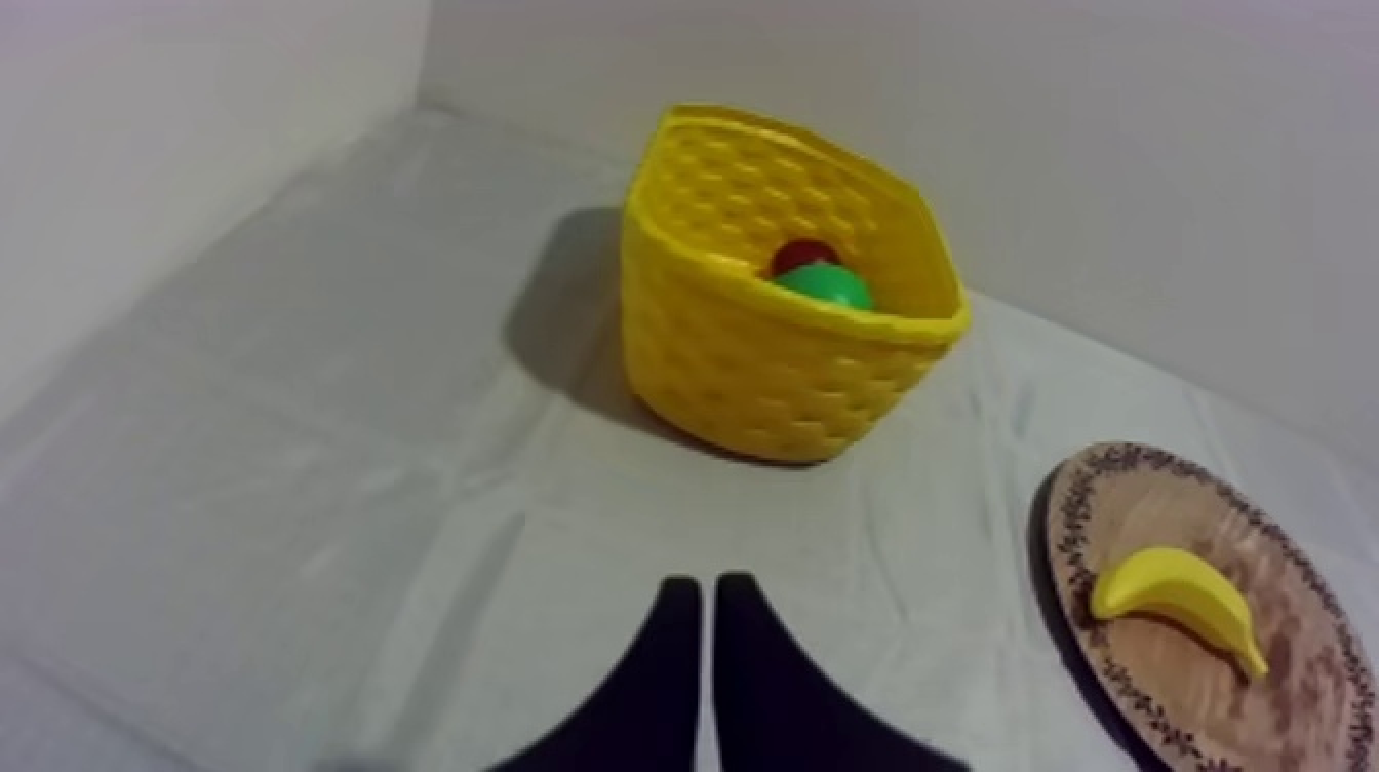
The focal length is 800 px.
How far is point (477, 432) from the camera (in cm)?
37.9
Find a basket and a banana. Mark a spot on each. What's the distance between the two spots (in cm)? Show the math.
Basket: at (760, 309), depth ≈ 33.6 cm
Banana: at (1180, 600), depth ≈ 38.3 cm
Offset in the image plane ≈ 29.7 cm
Depth offset = 38.3 - 33.6 = 4.7 cm
Distance = sqrt(offset in the image plane^2 + depth offset^2) = sqrt(29.7^2 + 4.7^2) = 30.1 cm
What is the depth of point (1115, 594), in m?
0.369
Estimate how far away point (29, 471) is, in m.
0.272
